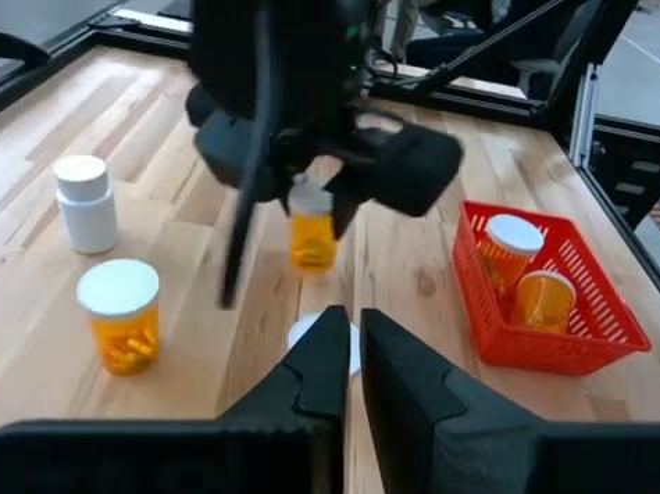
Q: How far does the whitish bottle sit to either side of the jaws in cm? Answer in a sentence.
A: The sideways correction needed to align the end effector with the whitish bottle is 18 cm to the left.
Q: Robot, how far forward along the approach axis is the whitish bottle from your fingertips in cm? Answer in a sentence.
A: The whitish bottle lies ahead of the gripper tips, along the gripper axis, by 23 cm.
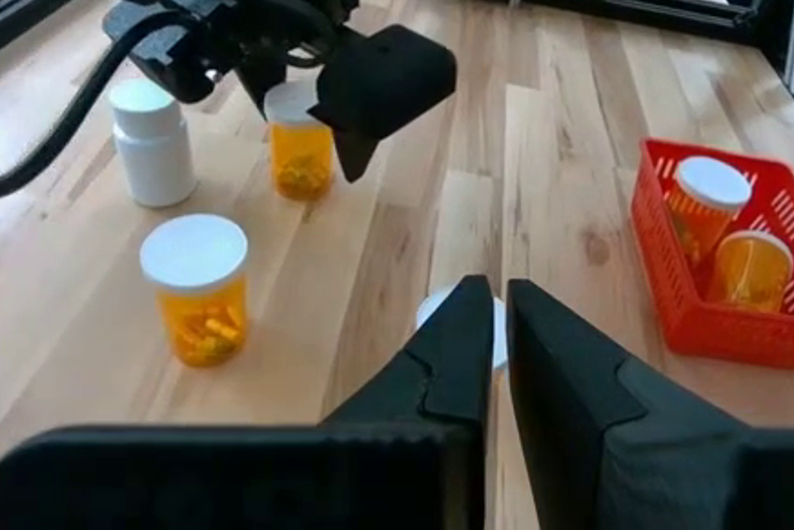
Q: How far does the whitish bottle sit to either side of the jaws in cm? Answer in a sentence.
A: The sideways correction needed to align the end effector with the whitish bottle is 18 cm to the left.
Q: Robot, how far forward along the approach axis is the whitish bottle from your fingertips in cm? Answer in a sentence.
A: The whitish bottle lies ahead of the gripper tips, along the gripper axis, by 23 cm.
